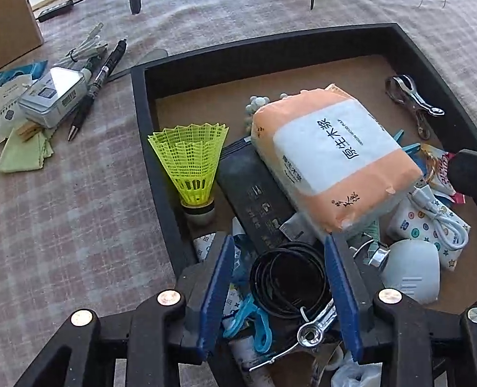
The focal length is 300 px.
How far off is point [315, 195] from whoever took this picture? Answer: It's about 18.3 centimeters away.
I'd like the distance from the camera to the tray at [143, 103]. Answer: I'd say 24.4 centimeters.
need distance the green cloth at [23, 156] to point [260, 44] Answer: The distance is about 28.7 centimeters.
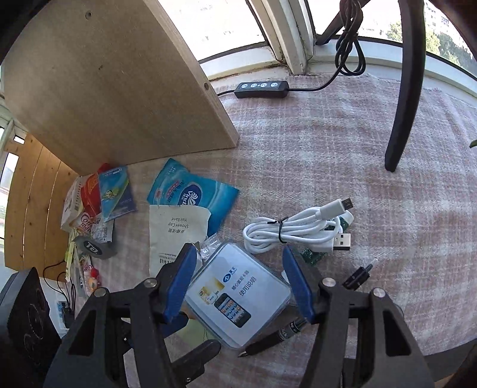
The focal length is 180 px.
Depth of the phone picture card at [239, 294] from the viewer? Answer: 11.9 centimeters or so.
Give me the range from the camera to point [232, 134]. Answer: I'd say 18.0 centimeters.
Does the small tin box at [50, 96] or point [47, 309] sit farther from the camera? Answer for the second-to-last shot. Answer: The small tin box at [50, 96] lies farther out.
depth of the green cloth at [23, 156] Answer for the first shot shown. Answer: 27.1 centimeters from the camera.
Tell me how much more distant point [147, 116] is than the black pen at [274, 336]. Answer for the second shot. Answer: 5.1 centimeters, approximately.
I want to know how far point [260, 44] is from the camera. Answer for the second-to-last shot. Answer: Estimated at 27.7 centimeters.
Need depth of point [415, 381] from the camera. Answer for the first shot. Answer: I'd estimate 4.6 centimeters.
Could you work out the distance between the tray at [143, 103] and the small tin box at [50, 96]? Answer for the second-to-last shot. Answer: The distance is about 12.1 centimeters.
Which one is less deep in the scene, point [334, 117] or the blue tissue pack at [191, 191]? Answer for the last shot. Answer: Looks like point [334, 117].
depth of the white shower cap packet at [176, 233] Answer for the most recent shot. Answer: 17.3 centimeters or so.
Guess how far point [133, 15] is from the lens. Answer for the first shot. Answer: It's roughly 36.1 centimeters from the lens.
